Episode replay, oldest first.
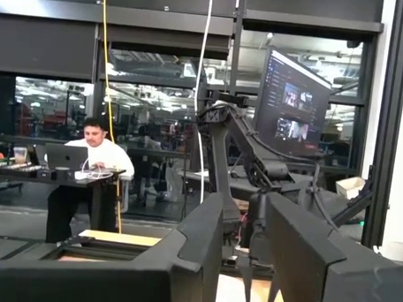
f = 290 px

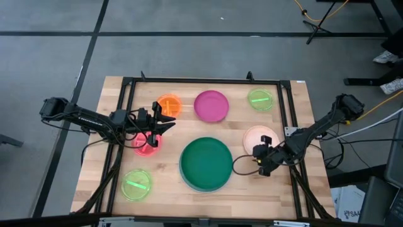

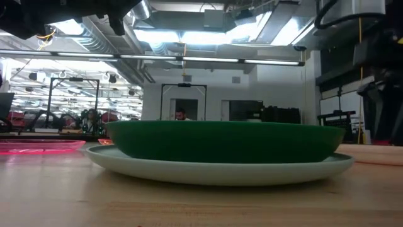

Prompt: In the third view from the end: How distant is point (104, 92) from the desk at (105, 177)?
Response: 4.7 ft.

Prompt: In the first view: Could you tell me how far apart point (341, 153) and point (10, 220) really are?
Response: 12.2 ft.

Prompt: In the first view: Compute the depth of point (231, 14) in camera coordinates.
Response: 10.8 ft.

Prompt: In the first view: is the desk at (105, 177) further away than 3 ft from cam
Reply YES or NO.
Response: YES.

